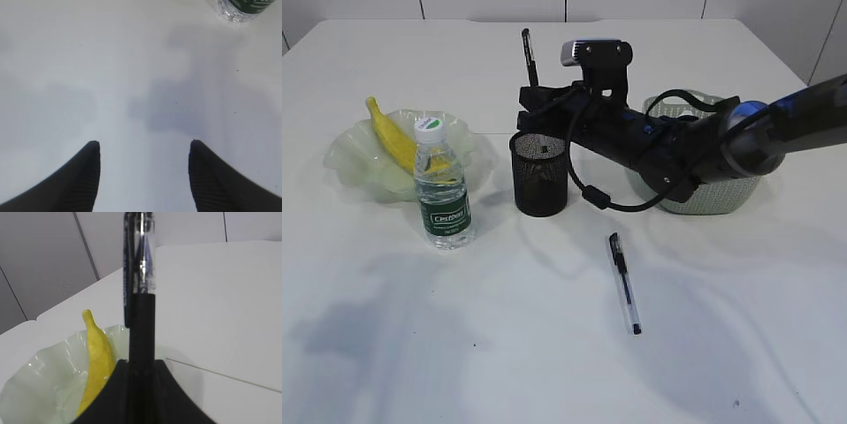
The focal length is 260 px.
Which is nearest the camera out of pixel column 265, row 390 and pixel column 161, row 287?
pixel column 265, row 390

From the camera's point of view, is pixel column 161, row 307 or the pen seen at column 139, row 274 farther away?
pixel column 161, row 307

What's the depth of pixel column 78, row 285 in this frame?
149.9cm

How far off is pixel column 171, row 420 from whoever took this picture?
7.3cm

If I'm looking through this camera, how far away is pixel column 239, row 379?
34.3cm

